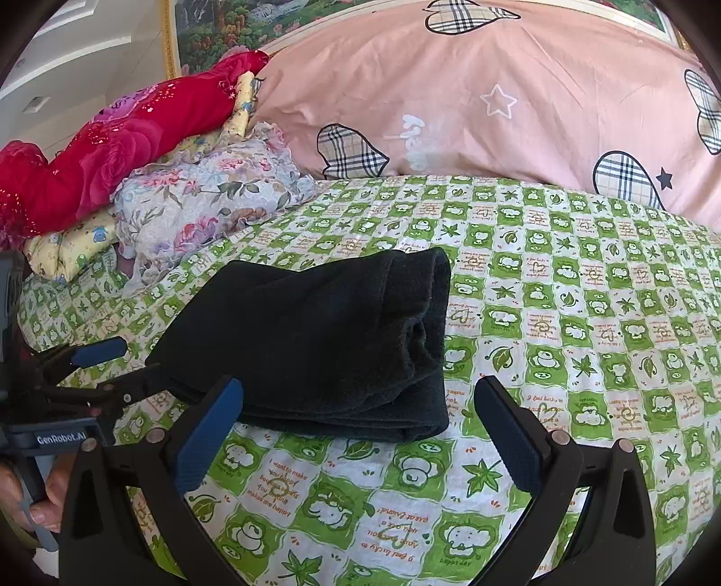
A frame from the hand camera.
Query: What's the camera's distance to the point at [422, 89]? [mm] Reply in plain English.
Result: From the lens, the point at [422, 89] is about 367 mm away.
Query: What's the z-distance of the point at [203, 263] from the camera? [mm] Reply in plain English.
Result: The camera sees the point at [203, 263] at a depth of 409 mm.
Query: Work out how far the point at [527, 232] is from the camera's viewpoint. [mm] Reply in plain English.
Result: From the lens, the point at [527, 232] is about 312 mm away.
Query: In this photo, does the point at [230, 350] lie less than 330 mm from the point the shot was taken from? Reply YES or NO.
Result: YES.
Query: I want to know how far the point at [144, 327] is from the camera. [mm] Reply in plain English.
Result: From the viewpoint of this photo, the point at [144, 327] is 304 mm away.
